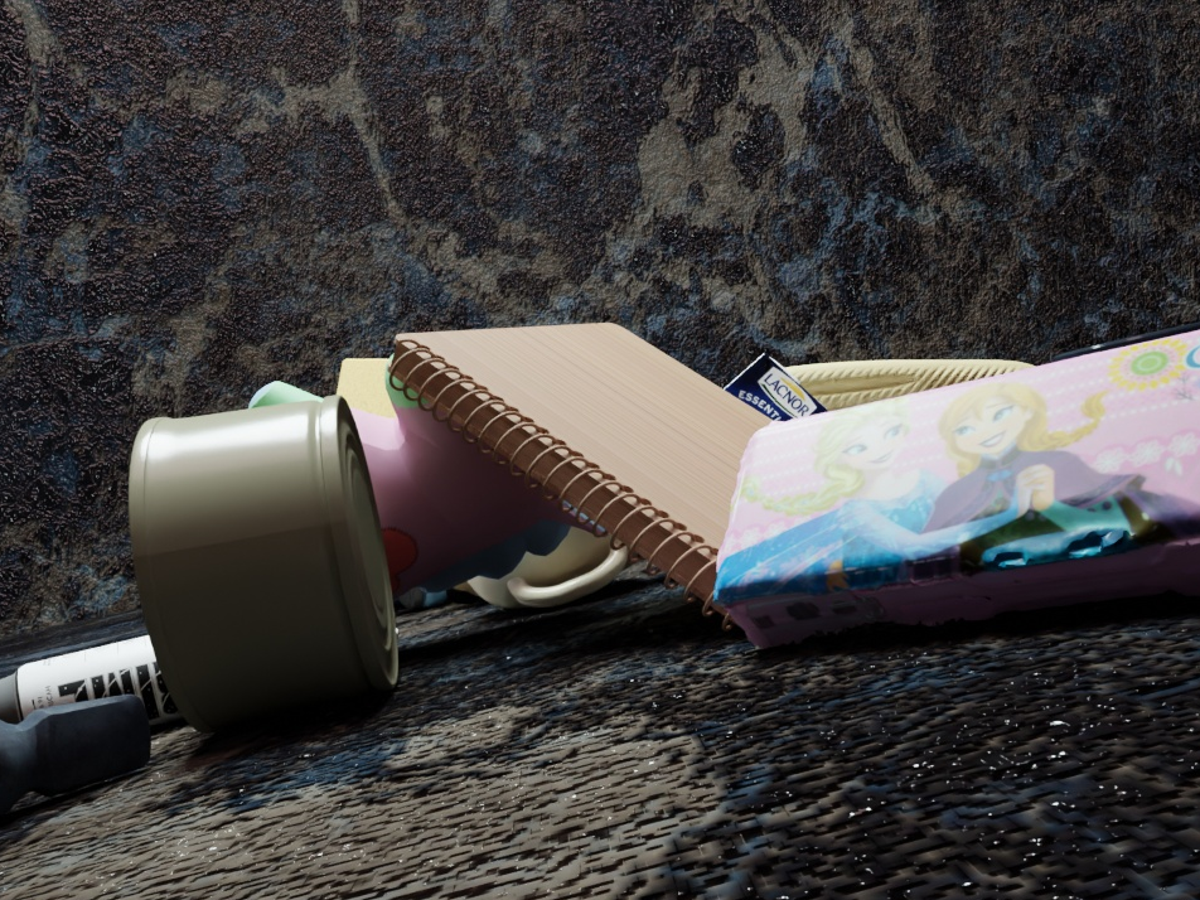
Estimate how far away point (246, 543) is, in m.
0.436
